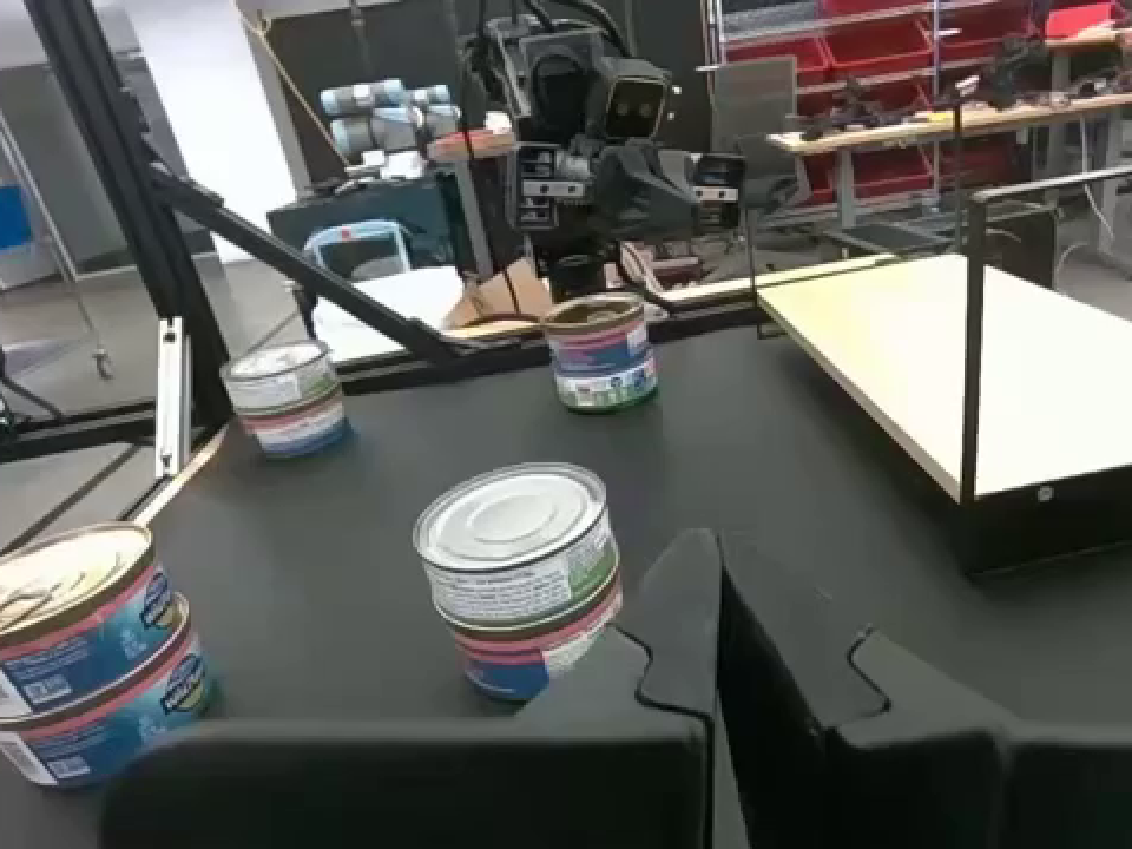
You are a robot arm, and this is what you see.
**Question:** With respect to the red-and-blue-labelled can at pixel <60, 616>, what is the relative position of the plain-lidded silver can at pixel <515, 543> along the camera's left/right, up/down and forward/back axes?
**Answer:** right: 17.5 centimetres; up: 2.6 centimetres; forward: 1.8 centimetres

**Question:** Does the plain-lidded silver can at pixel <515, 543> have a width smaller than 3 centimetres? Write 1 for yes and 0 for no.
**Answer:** 0

